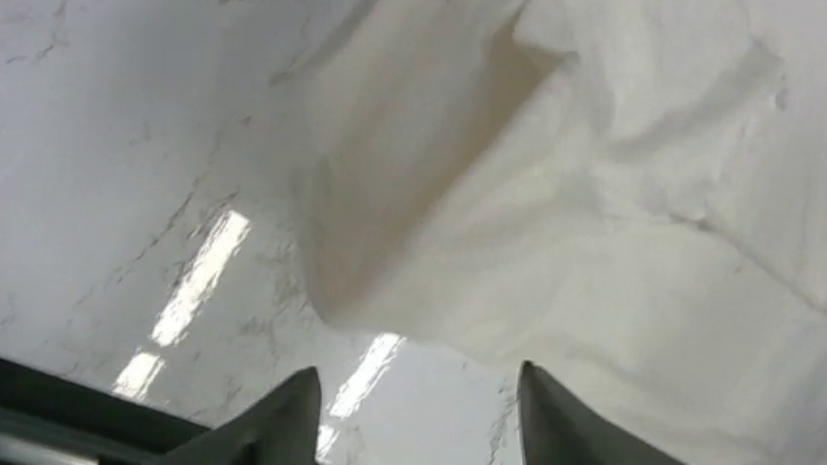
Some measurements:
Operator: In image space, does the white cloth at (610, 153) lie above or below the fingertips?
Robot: above
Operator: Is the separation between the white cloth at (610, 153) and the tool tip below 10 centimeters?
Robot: no
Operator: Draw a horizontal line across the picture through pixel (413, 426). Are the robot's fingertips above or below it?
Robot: above
